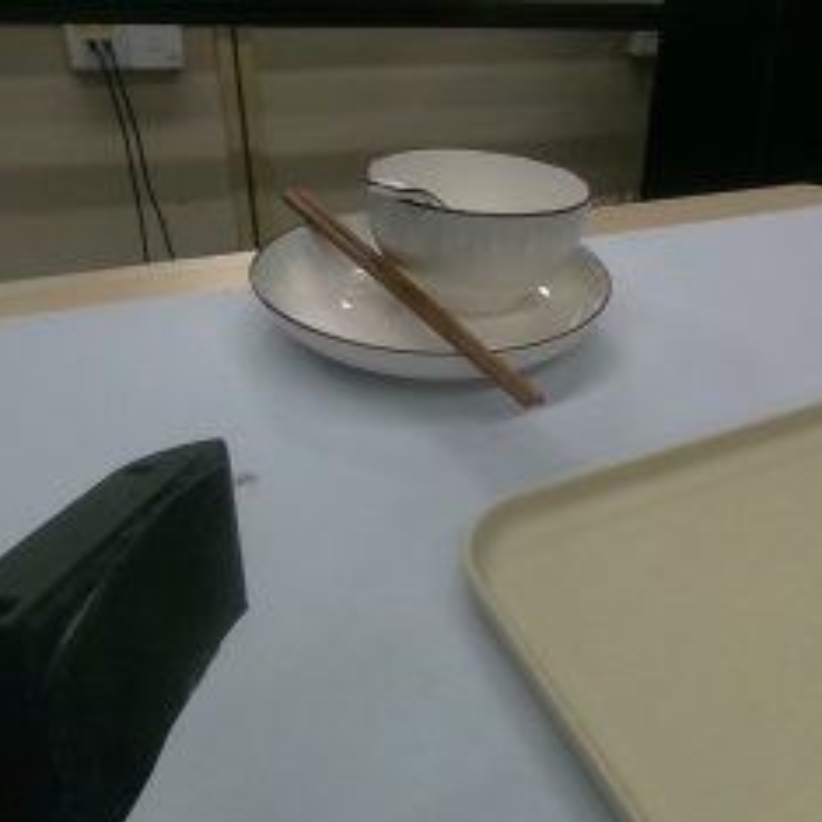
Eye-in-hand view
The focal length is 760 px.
What's the grasp width for the white ribbed ceramic bowl in inches? Answer in JSON.
=> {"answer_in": 4.0}
How much distance separates the camera from the white plate at pixel x=327, y=302 in inches? Answer in JSON.
=> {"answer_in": 15.7}
I want to know how far the chopstick is from the camera. Use inches. Answer in JSON.
=> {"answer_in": 15.0}
